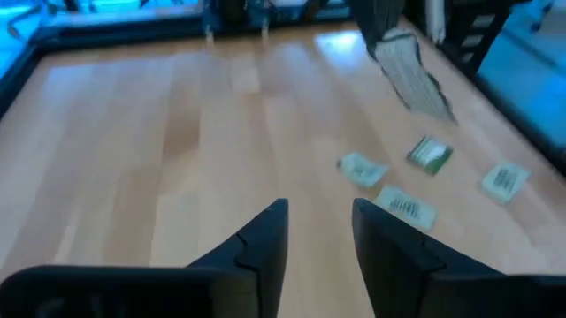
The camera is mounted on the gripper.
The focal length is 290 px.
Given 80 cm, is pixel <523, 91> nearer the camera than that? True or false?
false
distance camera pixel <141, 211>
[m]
0.312 m
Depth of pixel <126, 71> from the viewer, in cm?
49.1 cm
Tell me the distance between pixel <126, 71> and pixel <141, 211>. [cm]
29.9 cm
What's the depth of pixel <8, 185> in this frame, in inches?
13.3 in
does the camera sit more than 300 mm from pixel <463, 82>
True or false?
true
